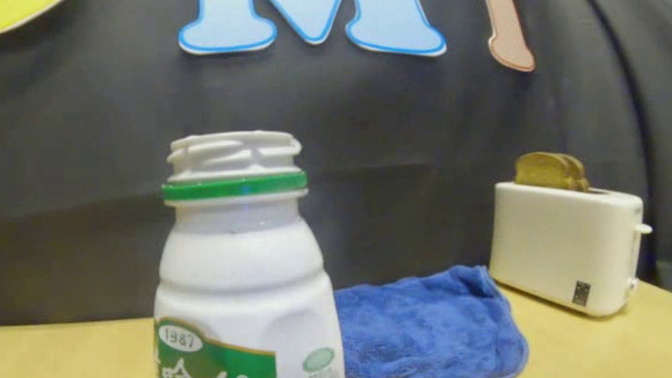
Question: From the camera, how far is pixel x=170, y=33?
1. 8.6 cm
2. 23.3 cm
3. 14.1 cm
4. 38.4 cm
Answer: 4

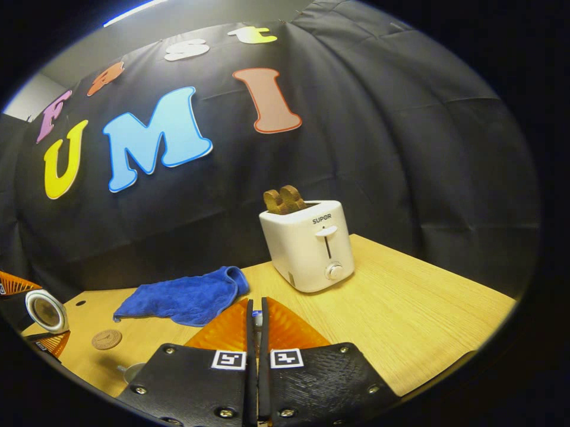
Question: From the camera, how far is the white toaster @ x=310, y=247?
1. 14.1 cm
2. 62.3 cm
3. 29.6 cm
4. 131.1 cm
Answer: 3

